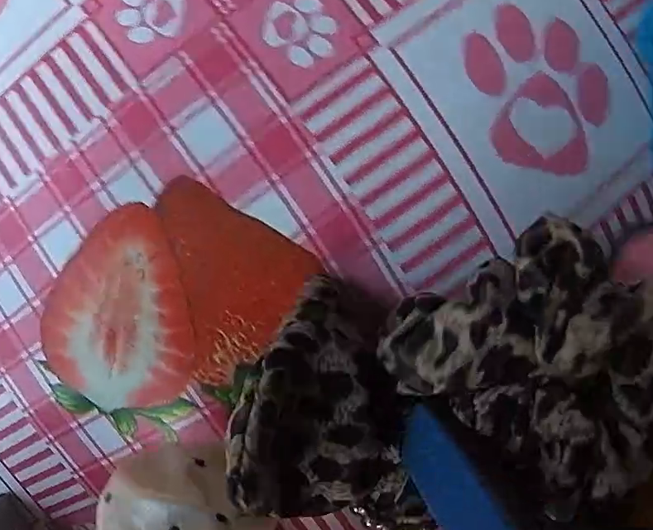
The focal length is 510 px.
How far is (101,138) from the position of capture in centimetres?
13.4

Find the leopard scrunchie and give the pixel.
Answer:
[471, 378]

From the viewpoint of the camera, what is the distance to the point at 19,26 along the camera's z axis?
0.127 m

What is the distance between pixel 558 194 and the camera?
140 millimetres

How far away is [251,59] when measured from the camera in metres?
0.132

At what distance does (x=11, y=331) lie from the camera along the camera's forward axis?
140mm

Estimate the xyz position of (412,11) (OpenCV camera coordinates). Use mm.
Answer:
(28, -71, 132)

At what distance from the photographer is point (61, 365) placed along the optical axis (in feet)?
0.468

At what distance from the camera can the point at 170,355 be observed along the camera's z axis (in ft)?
0.469

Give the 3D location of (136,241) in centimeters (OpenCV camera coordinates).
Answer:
(-5.4, -0.7, 13.8)

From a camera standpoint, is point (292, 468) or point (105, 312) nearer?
point (292, 468)

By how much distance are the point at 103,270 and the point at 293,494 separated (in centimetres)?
8.4

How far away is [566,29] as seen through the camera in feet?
0.440

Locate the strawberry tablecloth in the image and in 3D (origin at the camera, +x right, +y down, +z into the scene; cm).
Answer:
(198, 21), at (-3.3, -7.0, 13.0)

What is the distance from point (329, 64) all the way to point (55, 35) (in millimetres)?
84

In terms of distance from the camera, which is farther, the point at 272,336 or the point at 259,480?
the point at 272,336

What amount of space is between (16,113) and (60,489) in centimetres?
13.1

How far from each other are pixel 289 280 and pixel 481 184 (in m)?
0.061
